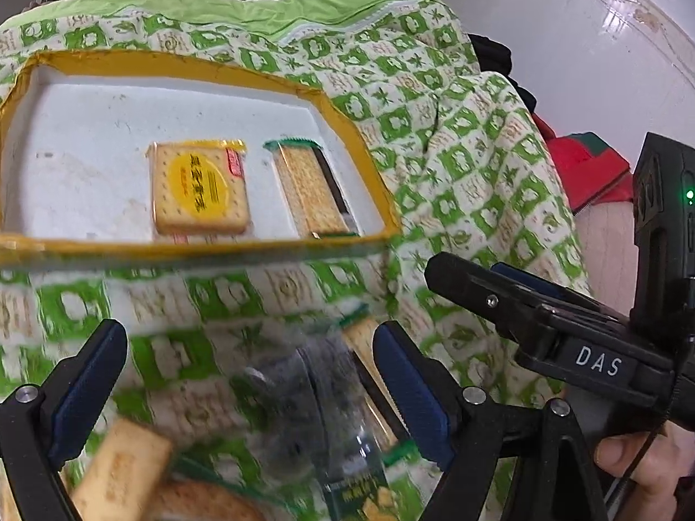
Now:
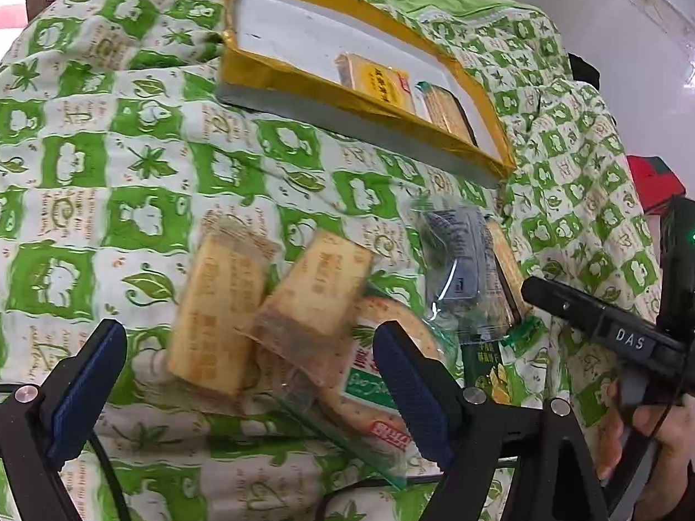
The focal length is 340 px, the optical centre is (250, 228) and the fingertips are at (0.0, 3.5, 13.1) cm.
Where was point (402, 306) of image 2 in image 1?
[219, 486]
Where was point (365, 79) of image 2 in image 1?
[174, 181]
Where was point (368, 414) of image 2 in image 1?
out of view
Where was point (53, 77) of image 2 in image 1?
out of view
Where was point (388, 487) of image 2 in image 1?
out of view
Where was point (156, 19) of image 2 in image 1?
out of view
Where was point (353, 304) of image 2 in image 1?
[154, 501]
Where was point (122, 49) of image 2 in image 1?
out of view
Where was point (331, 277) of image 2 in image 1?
[122, 480]
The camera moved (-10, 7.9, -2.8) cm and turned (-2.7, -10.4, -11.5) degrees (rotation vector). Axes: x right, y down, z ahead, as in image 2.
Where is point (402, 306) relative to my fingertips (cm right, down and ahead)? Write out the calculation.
Match in image 1: (219, 486)
Lens distortion: too large to triangulate
Estimated depth ≈ 17.1 cm
Right of the camera ≈ 8.4 cm
Down from the camera ≈ 4.3 cm
From the fingertips = (right, down, depth) − fingertips = (8.4, 4.3, 17.1) − (0.0, 3.5, 13.1) = (8.4, 0.8, 4.0) cm
Is that point where the fingertips would close? no
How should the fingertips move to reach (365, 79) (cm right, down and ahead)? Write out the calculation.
Match in image 1: (174, 181)
Lens distortion: too large to triangulate
Estimated depth ≈ 25.9 cm
Right of the camera ≈ 9.8 cm
Down from the camera ≈ -12.7 cm
From the fingertips = (right, down, depth) − fingertips = (9.8, -12.7, 25.9) − (0.0, 3.5, 13.1) = (9.8, -16.2, 12.8) cm
Is that point where the fingertips would close? no
